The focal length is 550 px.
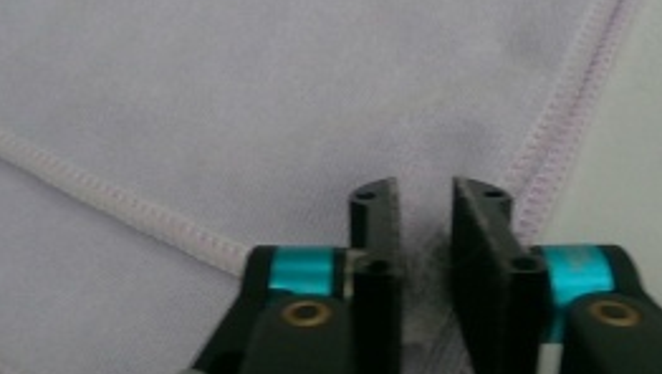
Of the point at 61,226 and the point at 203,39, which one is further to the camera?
the point at 203,39

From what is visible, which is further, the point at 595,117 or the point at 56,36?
the point at 56,36

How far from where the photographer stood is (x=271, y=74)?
15.1cm

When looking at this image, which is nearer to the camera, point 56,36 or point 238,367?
point 238,367

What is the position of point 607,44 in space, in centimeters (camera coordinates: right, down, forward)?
(7.1, -3.7, 13.7)

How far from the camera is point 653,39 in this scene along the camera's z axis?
13.5 centimetres

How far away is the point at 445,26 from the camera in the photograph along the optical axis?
14.9cm

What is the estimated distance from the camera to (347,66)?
148mm

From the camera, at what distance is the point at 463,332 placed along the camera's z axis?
0.09m

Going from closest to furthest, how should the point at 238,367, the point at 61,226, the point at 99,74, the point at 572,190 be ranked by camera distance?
the point at 238,367 → the point at 572,190 → the point at 61,226 → the point at 99,74

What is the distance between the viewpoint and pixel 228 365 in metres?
0.07

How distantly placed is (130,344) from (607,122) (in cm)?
11.7

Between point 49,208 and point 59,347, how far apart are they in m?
0.04

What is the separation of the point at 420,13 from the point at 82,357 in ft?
0.39

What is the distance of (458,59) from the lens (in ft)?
0.47

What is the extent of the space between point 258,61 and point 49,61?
0.06 metres

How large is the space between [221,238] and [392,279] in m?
0.06

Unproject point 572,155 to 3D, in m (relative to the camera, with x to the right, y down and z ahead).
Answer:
(0.055, -0.007, 0.122)

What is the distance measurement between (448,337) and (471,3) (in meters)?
0.10

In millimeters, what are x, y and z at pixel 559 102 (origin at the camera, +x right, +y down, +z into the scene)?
(55, -21, 130)

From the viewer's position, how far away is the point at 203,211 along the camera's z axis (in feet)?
0.44

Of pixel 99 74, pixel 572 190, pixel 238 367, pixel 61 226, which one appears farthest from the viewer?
pixel 99 74

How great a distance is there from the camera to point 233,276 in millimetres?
110
